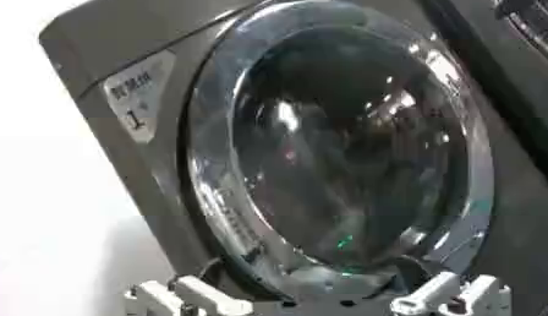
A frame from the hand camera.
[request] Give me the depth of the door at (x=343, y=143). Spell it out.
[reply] Seventy-four centimetres
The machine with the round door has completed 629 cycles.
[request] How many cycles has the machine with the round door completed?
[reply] It has completed 629 cycles.
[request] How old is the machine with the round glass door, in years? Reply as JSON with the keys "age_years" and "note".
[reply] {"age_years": null, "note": "The machine's age can't be told from the photo."}
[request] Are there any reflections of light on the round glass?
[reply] Yes, several bright spots of light are reflected on the glass.
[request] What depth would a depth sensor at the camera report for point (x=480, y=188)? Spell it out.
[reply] Sixty-seven centimetres
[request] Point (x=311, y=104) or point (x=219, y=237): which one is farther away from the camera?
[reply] Point (x=311, y=104)
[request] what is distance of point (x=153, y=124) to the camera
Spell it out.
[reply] Sixty-four centimetres
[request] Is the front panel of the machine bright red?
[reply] No, the front panel is a dark grey.
